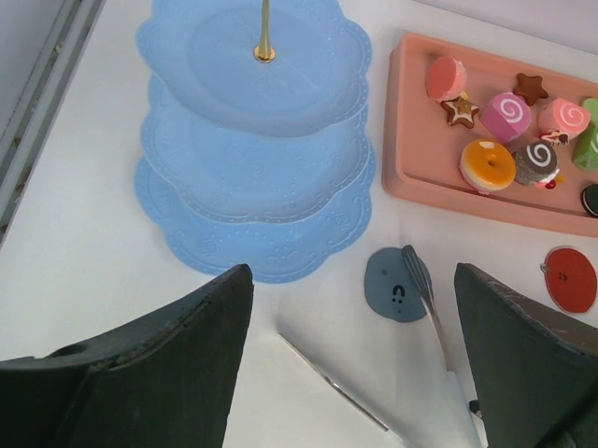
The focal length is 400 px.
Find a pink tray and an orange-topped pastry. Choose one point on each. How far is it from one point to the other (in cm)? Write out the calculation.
Pink tray: pixel (423, 144), depth ≈ 51.3 cm
Orange-topped pastry: pixel (486, 158), depth ≈ 48.9 cm
Gap in the image plane ≈ 7.6 cm
Depth gap = 51.3 − 48.9 = 2.4 cm
Straight-line distance = √(gap in the image plane² + depth gap²) = √(7.6² + 2.4²) = 8.0 cm
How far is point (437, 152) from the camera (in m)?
0.514
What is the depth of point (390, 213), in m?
0.493
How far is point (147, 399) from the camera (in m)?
0.074
